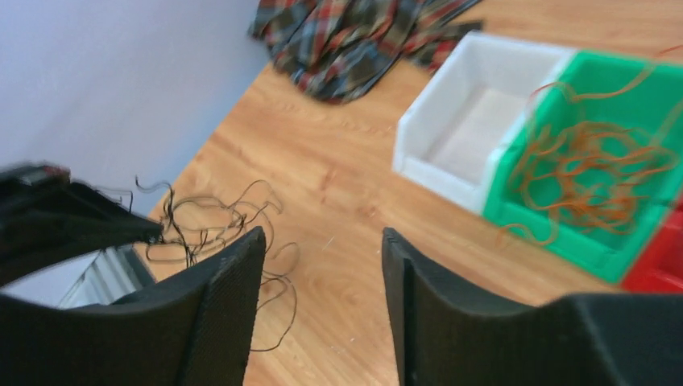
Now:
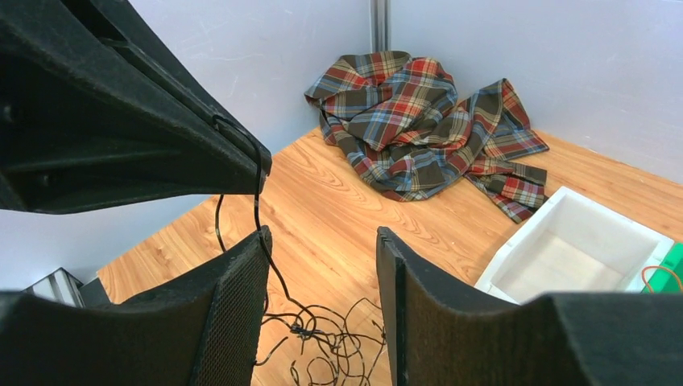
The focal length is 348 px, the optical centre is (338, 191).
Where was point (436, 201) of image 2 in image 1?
[375, 92]
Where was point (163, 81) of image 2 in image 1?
moved
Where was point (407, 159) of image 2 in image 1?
[337, 61]
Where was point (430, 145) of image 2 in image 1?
[361, 39]
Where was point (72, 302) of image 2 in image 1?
[119, 264]
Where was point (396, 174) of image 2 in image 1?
[330, 79]
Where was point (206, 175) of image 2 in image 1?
moved
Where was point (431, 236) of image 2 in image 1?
[369, 128]
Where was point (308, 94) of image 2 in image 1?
[251, 32]
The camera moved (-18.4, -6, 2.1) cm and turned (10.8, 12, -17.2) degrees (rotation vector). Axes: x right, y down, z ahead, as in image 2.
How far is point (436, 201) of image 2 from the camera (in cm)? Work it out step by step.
Match in image 1: (375, 92)
Lens distortion: small
With the camera's turn undone = (375, 92) rotated by (-10.8, -12, 17.2) degrees = (320, 164)
Disparity in x = 320 - 436 = -116 px
Pixels from centre = 320 - 338 = -18 px
Depth = (focal length · move right - pixels from centre · move ahead) / disparity = (348 · (-18.4) - (-18) · 2.1) / (-116) = (-6403.2 - (-37.8)) / (-116) = -6365.4 / (-116) = 54.9 cm
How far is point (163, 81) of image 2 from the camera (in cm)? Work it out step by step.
Match in image 1: it moved, so can't triangulate
Depth by eye ≈ 10.7 cm
